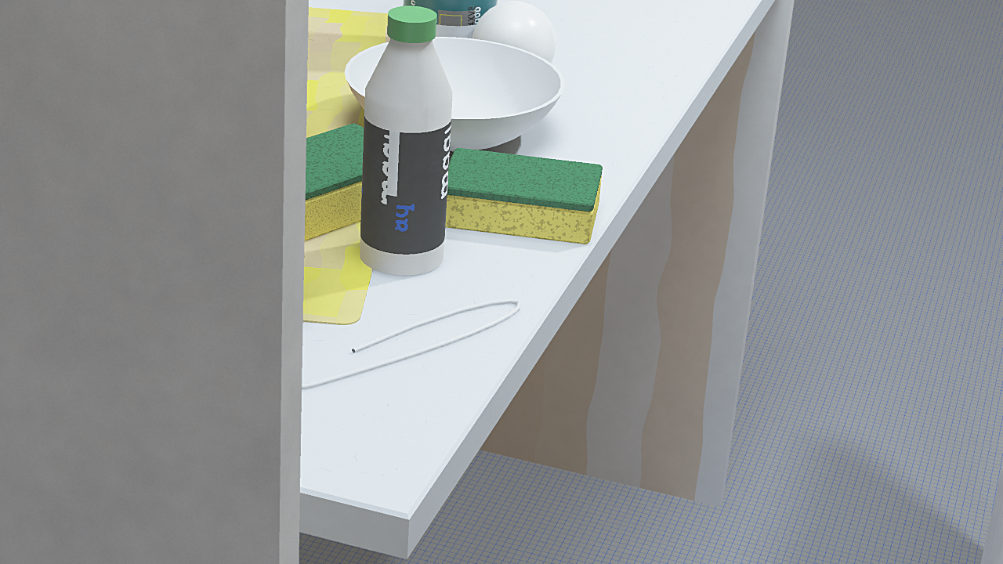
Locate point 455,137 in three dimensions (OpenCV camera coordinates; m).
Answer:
(-0.032, -0.102, 1.344)

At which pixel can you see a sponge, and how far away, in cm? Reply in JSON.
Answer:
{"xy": [523, 195], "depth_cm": 125.7}

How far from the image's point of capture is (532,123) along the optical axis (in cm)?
136.6

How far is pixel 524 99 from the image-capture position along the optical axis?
1.44m

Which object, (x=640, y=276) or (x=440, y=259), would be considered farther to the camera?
(x=640, y=276)

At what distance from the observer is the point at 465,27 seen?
1507 mm

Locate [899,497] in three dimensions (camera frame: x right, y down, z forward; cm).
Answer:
(45.6, 24.7, 217.2)

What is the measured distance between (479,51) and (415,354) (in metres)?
0.41

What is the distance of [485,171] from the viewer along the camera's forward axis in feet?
4.22

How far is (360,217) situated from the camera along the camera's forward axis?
126.9 centimetres

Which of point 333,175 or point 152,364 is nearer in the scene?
point 152,364

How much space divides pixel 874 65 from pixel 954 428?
124.2cm

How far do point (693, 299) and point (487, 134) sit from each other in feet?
2.39

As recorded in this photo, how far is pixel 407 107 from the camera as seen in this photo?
3.790ft

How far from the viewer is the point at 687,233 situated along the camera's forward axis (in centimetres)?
200.0

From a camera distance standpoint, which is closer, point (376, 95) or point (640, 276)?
point (376, 95)

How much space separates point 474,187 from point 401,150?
0.11m

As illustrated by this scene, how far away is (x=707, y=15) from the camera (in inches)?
66.52
